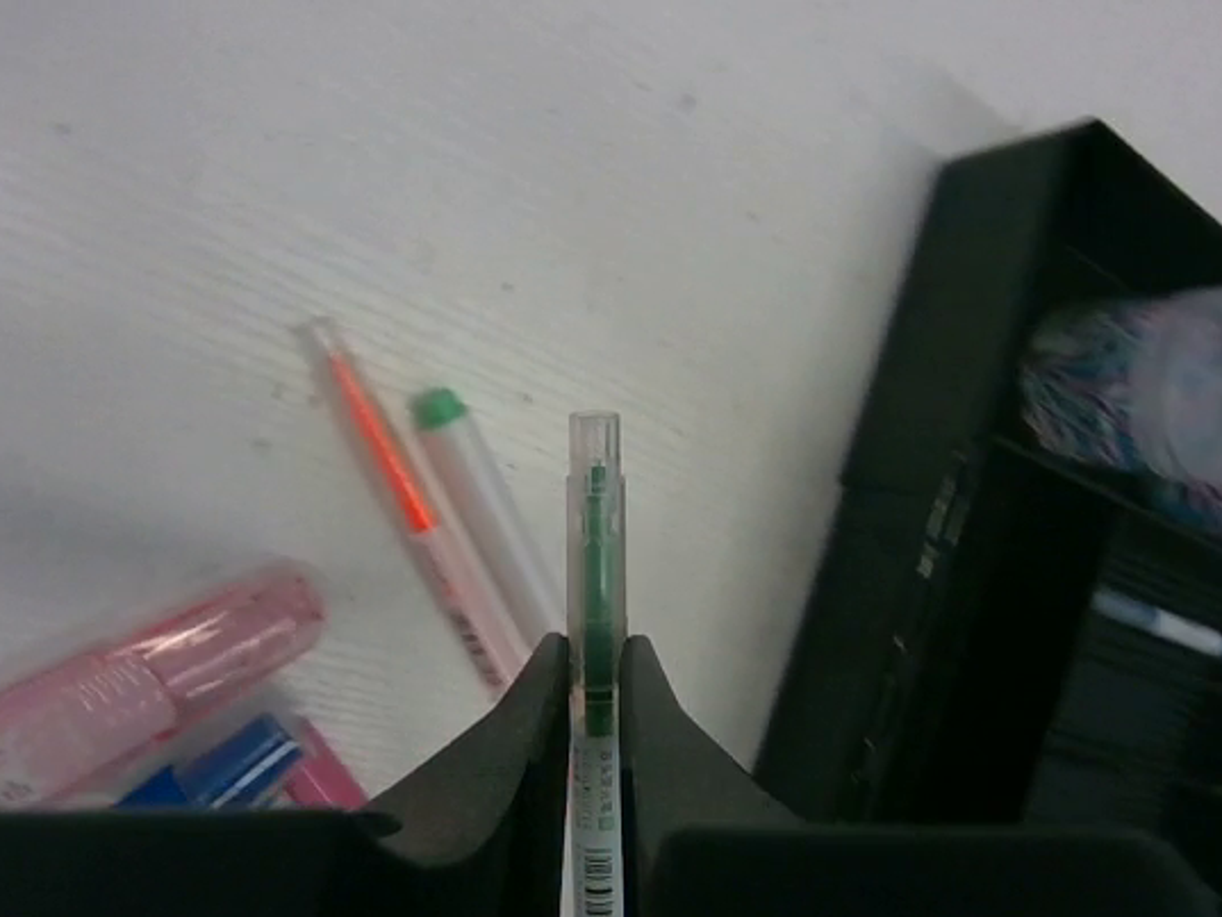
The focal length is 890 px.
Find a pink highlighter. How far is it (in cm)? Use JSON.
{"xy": [39, 740], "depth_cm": 17.9}
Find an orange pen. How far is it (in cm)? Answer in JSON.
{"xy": [469, 601], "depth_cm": 22.4}
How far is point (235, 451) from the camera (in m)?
0.197
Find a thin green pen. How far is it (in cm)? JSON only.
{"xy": [595, 483], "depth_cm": 16.5}
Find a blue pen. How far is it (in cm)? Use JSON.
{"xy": [237, 774], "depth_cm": 18.9}
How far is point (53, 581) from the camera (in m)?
0.185
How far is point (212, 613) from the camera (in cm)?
19.4
